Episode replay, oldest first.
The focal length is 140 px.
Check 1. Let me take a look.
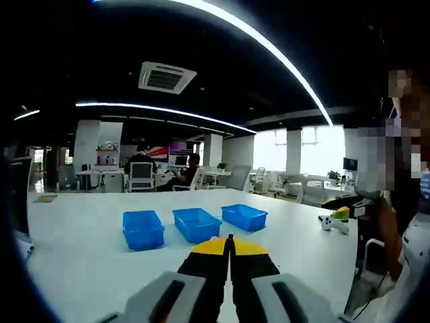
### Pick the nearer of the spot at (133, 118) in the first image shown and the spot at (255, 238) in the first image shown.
spot at (255, 238) in the first image shown

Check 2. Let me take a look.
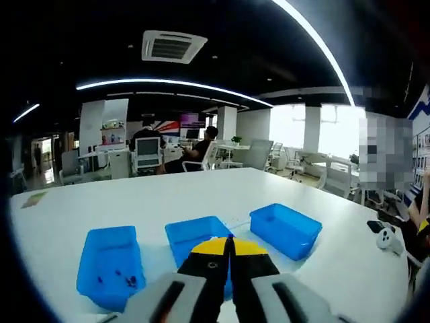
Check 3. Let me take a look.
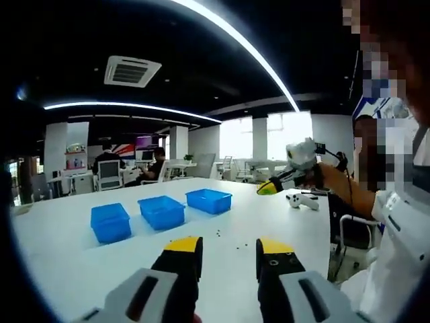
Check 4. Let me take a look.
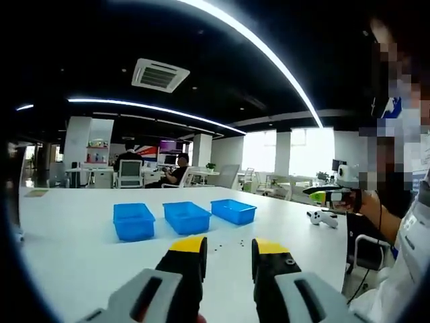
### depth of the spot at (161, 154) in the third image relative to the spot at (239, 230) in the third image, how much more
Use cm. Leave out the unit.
185

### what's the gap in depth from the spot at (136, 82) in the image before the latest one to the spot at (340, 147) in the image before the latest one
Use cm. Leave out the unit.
144

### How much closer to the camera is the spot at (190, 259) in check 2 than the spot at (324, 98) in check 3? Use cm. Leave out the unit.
281

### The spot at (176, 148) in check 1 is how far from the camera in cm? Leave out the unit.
325

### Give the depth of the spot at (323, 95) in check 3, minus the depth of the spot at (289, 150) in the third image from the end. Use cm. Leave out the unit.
-145

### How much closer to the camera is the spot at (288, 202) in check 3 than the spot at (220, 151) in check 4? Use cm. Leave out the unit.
533

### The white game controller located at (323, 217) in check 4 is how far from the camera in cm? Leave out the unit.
47

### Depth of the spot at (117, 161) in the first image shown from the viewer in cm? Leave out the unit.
290

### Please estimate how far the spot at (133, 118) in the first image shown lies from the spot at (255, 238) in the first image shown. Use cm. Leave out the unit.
528

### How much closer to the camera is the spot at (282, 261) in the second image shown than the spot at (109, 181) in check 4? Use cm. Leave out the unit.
195

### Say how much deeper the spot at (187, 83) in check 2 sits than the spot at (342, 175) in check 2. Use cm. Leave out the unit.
163

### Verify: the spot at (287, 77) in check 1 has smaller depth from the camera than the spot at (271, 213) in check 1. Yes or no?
no

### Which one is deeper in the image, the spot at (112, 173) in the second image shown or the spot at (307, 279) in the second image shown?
spot at (112, 173) in the second image shown

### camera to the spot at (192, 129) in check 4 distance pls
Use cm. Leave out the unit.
546

